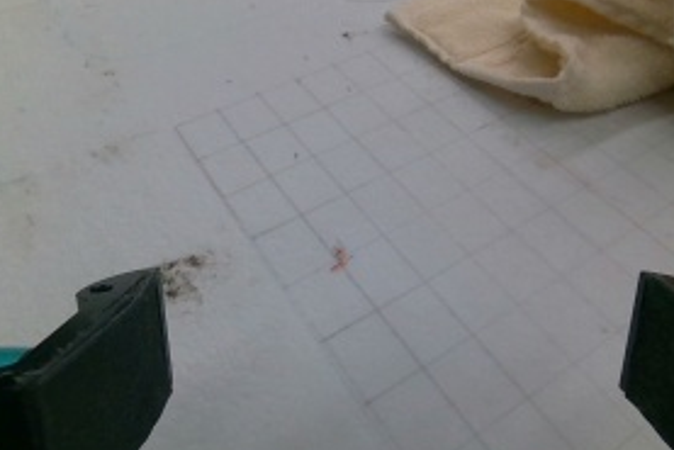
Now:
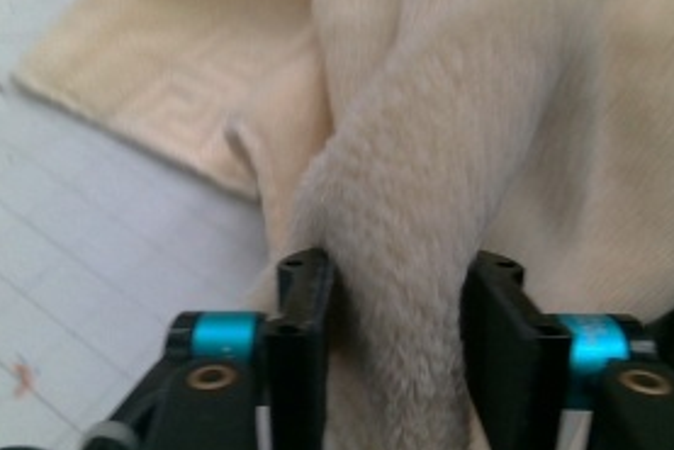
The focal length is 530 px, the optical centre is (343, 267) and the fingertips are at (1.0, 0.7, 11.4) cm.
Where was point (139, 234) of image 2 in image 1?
[450, 172]
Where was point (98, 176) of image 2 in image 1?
[421, 118]
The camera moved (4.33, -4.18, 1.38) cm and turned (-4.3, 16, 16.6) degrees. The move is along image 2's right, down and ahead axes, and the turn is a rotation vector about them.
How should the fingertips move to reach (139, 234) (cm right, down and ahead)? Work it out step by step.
Same point in image 1: (450, 172)
Lens distortion: small
Without the rotation = (450, 172) rotated by (4.3, -16, -16.6) degrees = (265, 126)
Parallax in x = 265 - 139 = 126 px
Pixels from centre = 265 - 343 = -78 px
Depth = (focal length × move right - pixels from centre × move ahead) / parallax = (530 × 4.33 - (-78) × 1.38) / 126 = (2294.9 - (-107.64)) / 126 = 2402.54 / 126 = 19.1 cm
Right of the camera = (x - centre x) × depth / focal length = (139 - 343) × 19.1 / 530 = -7.4 cm
Down from the camera = (y - centre y) × depth / focal length = (234 - 267) × 19.1 / 530 = -1.2 cm
From the fingertips = (right, down, depth) - fingertips = (-7.4, -1.2, 19.1) - (1.0, 0.7, 11.4) = (-8.4, -1.9, 7.7) cm
Is that point where the fingertips would close? no
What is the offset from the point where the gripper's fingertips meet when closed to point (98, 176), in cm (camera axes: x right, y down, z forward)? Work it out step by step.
Same point in image 1: (421, 118)
Lens distortion: small
Without the rotation = (421, 118) rotated by (4.3, -16, -16.6) degrees = (221, 78)
Parallax in x = 221 - 98 = 123 px
Pixels from centre = 221 - 343 = -122 px
Depth = (focal length × move right - pixels from centre × move ahead) / parallax = (530 × 4.33 - (-122) × 1.38) / 123 = (2294.9 - (-168.36)) / 123 = 2463.26 / 123 = 20.0 cm
Right of the camera = (x - centre x) × depth / focal length = (98 - 343) × 20.0 / 530 = -9.2 cm
Down from the camera = (y - centre y) × depth / focal length = (176 - 267) × 20.0 / 530 = -3.4 cm
From the fingertips = (right, down, depth) - fingertips = (-9.2, -3.4, 20.0) - (1.0, 0.7, 11.4) = (-10.2, -4.1, 8.6) cm
Is that point where the fingertips would close? no
